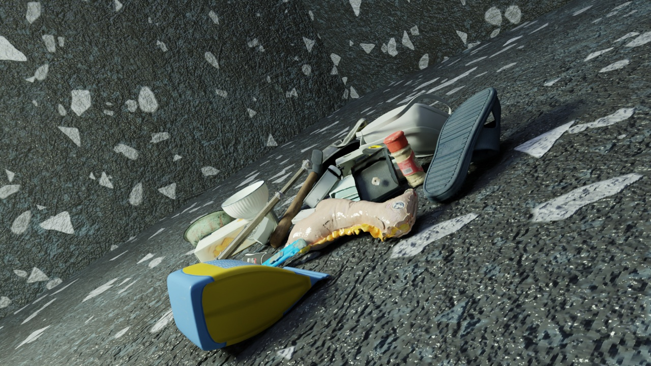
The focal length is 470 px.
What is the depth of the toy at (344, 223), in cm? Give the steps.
Endpoints: (291, 229), (416, 211)
Actual size ≈ 21.3 cm
Size in the image = √((416 − 291)² + (229 − 211)²) = 126 px
Distance = focal length × actual size / size in the image = 470 × 21.3 / 126 = 79.5 cm
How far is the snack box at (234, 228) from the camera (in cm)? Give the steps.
Endpoints: (193, 251), (276, 223)
Actual size ≈ 21.8 cm
Size in the image = √((276 − 193)² + (251 − 223)²) = 88 px
Distance = focal length × actual size / size in the image = 470 × 21.8 / 88 = 116.4 cm
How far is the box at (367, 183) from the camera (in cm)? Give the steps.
Endpoints: (329, 196), (393, 165)
Actual size ≈ 15.2 cm
Size in the image = √((393 − 329)² + (196 − 165)²) = 71 px
Distance = focal length × actual size / size in the image = 470 × 15.2 / 71 = 100.6 cm
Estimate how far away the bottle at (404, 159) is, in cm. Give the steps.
Endpoints: (391, 134), (419, 185)
Actual size ≈ 11.1 cm
Size in the image = √((419 − 391)² + (185 − 134)²) = 58 px
Distance = focal length × actual size / size in the image = 470 × 11.1 / 58 = 89.9 cm
